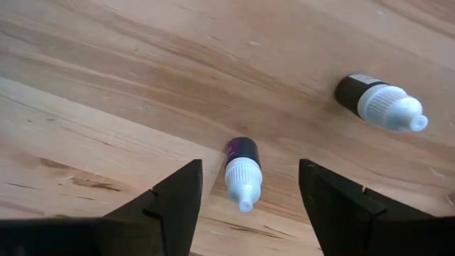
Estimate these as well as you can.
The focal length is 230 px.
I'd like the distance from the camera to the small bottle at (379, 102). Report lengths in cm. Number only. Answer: 9.1
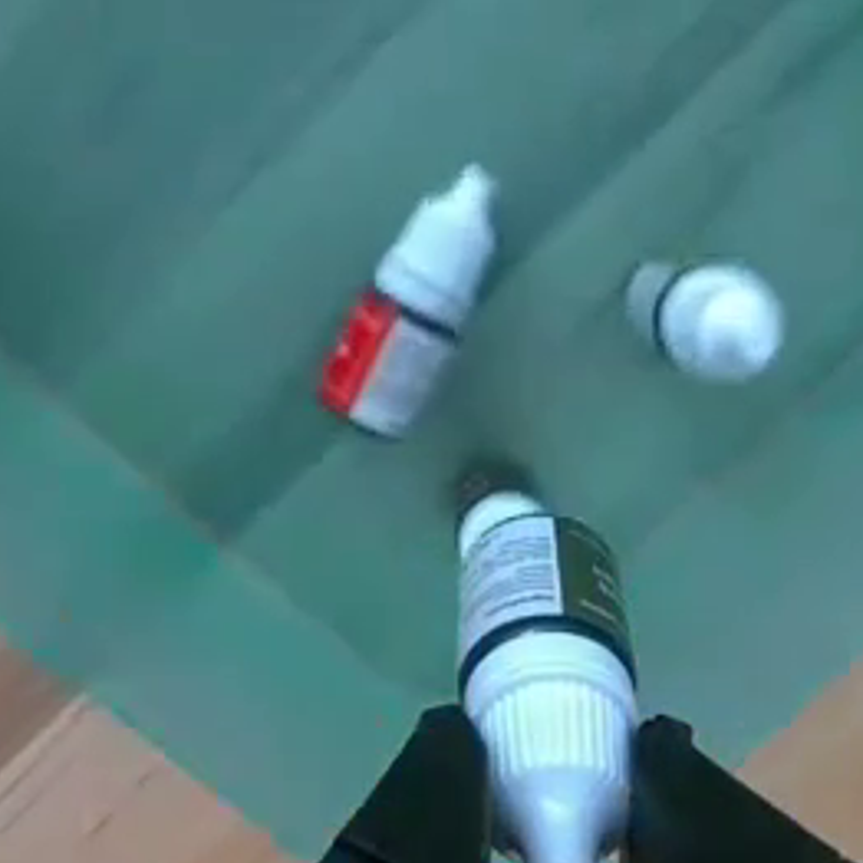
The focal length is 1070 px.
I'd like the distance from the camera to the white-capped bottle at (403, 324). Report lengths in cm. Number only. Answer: 18.2
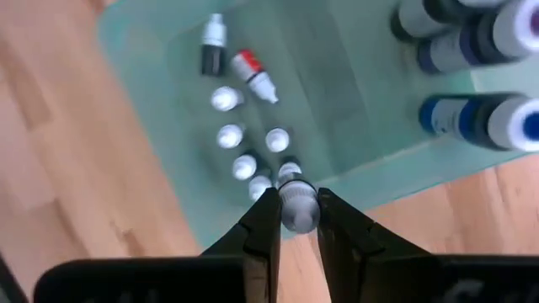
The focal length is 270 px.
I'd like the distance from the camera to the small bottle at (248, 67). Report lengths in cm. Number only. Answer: 21.5
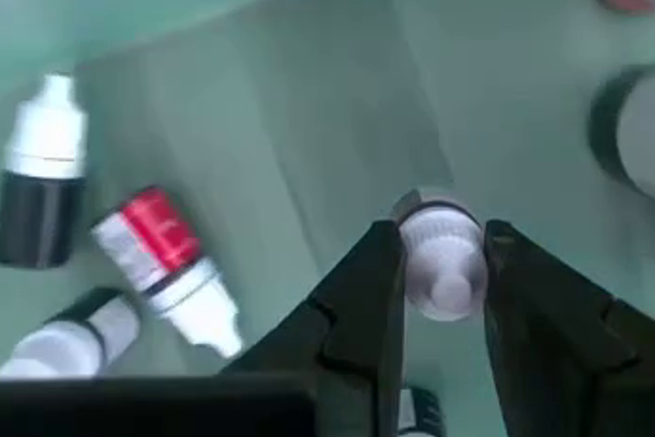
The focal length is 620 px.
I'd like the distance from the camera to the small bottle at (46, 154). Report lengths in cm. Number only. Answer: 15.0
